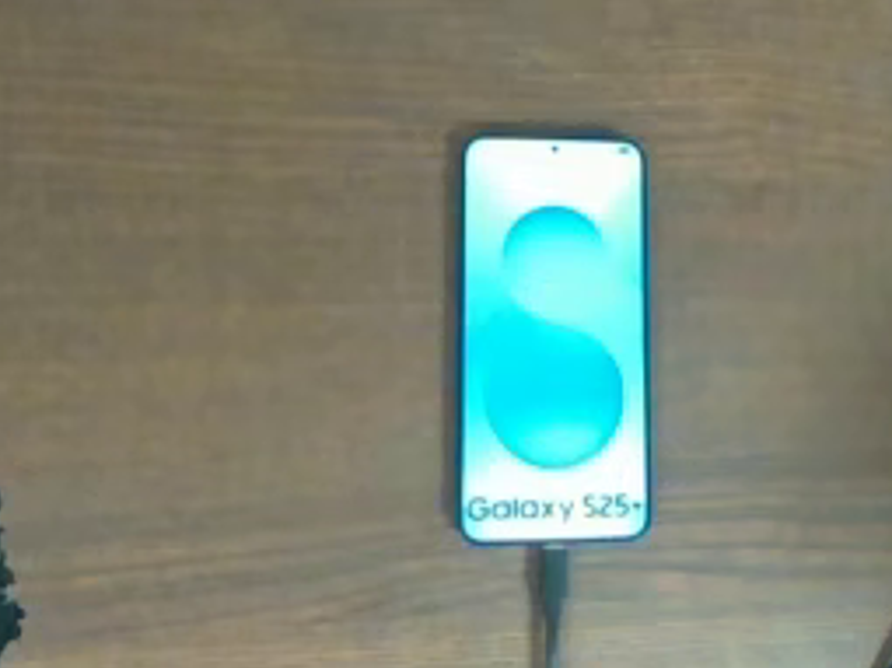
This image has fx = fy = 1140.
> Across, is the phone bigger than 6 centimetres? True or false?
true
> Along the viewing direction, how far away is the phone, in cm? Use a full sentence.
Relative to the camera, the phone sits at a depth of 44.6 centimetres.
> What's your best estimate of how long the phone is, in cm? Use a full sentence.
From one end to the other, the phone is roughly 15.9 centimetres.
